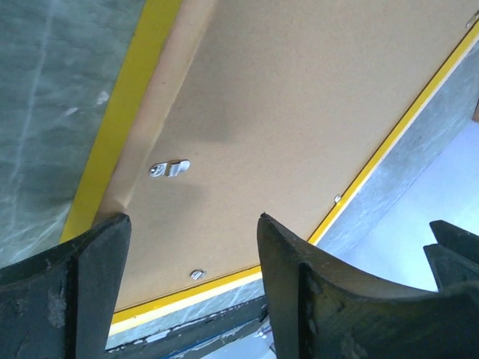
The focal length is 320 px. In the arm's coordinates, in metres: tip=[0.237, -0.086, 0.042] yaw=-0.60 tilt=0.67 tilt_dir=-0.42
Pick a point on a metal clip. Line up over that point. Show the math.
Metal clip: pixel (170, 169)
Where the gripper would land: (155, 182)
Error right in the image ~ 0.008 m
Error up in the image ~ 0.006 m
Image right, in the arm's axes = (cos(yaw), sin(yaw)) = (cos(-0.60), sin(-0.60)) = (0.825, -0.565)
Image up, in the arm's axes = (-sin(yaw), cos(yaw)) = (0.565, 0.825)
Move = error right * image right + error up * image up = 0.008 * (0.825, -0.565) + 0.006 * (0.565, 0.825) = (0.010, 0.000) m
Target = tip + move = (0.237, -0.086) + (0.010, 0.000) = (0.247, -0.086) m
Length of the move = sqrt(0.010**2 + 0.000**2) = 0.010 m
Lined up before the move (within 0.02 m)? 0.010 < 0.02, so yes
